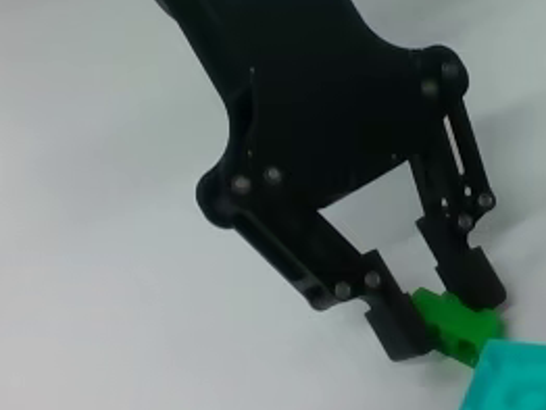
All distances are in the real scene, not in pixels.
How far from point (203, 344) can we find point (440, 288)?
0.085 metres

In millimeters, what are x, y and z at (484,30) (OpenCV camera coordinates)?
(85, -71, 503)

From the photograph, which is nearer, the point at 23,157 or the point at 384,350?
the point at 384,350

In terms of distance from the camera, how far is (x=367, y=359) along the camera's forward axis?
40.0 centimetres

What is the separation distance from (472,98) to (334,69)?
0.139 meters

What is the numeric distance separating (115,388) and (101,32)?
0.252 meters

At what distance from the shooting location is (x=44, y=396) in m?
0.451

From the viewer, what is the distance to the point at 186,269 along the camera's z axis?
0.470m

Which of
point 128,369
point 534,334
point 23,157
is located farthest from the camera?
point 23,157

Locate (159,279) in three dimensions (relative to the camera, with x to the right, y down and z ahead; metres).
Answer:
(-0.041, 0.027, 0.473)

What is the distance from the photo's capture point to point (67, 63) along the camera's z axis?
2.063ft

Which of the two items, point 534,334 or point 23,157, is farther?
point 23,157

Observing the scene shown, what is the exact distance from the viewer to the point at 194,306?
452 mm

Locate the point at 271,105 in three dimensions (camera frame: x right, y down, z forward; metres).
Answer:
(0.000, -0.027, 0.342)

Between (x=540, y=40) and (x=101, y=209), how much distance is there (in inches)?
7.46

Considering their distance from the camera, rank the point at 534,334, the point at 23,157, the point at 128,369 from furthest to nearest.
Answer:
the point at 23,157 > the point at 128,369 > the point at 534,334

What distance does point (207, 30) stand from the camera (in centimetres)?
34.7

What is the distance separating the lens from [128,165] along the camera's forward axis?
0.537 metres

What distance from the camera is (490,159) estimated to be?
1.457 ft

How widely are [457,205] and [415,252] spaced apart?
50 millimetres

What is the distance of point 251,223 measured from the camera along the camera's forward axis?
0.348 meters

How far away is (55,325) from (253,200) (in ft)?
0.525
